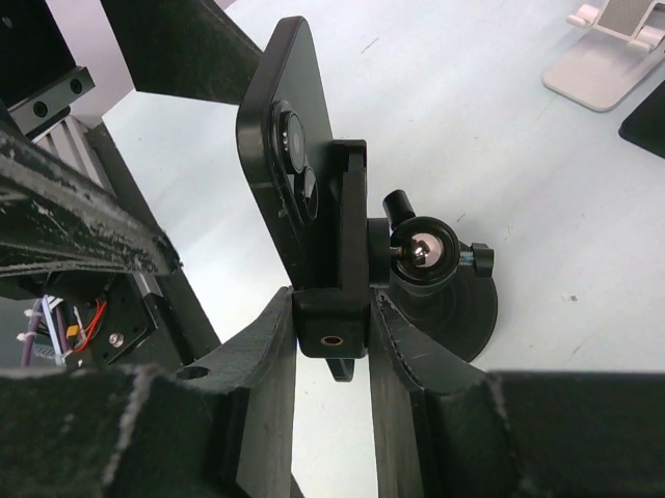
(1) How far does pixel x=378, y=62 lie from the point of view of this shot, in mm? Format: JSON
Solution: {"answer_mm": 437}
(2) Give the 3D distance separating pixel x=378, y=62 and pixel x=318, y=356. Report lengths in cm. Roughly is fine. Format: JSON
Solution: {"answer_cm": 39}
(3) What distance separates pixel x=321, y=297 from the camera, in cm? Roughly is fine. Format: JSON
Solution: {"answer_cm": 12}
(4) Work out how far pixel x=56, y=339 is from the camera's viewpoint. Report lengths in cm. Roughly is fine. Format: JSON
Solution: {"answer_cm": 44}
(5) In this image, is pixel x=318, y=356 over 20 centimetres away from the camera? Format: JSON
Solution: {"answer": false}
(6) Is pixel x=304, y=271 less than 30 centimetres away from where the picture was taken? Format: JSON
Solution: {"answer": true}
